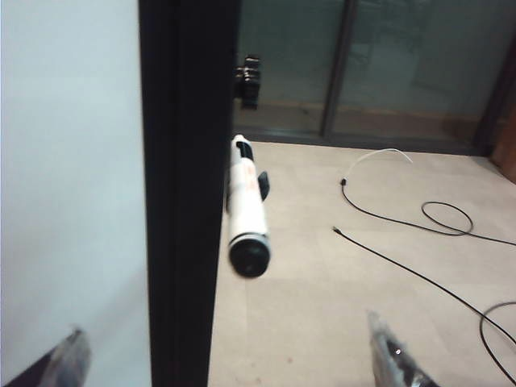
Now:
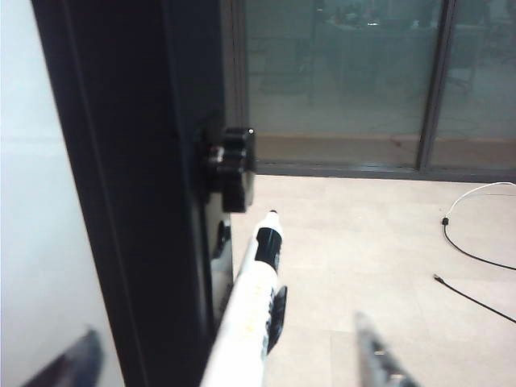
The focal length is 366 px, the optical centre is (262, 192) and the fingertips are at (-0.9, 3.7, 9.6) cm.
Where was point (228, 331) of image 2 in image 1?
[242, 186]
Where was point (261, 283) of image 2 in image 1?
[250, 168]
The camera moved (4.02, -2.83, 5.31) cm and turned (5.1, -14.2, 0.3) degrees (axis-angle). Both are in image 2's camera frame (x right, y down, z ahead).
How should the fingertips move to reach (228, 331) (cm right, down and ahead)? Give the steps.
In image 1: (242, 186)
Lens distortion: small
With the camera's turn undone = (242, 186) rotated by (-5.1, 14.2, -0.3) degrees = (334, 219)
Disparity in y = 219 - 331 = -112 px
Pixels from centre = 219 - 192 = 27 px
Depth = (focal length × move down - pixels from centre × move ahead) / disparity = (366 × (-2.83) - 27 × 5.31) / (-112) = (-1035.78 - 143.37) / (-112) = -1179.15 / (-112) = 10.5 cm
Right of the camera = (x - centre x) × depth / focal length = (228 - 262) × 10.5 / 366 = -1.0 cm
Down from the camera = (y - centre y) × depth / focal length = (331 - 192) × 10.5 / 366 = 4.0 cm
Offset = (right, down, depth) - fingertips = (-1.0, 4.0, 10.5) - (-0.9, 3.7, 9.6) = (-0.1, 0.3, 0.9) cm
Between the fingers? maybe
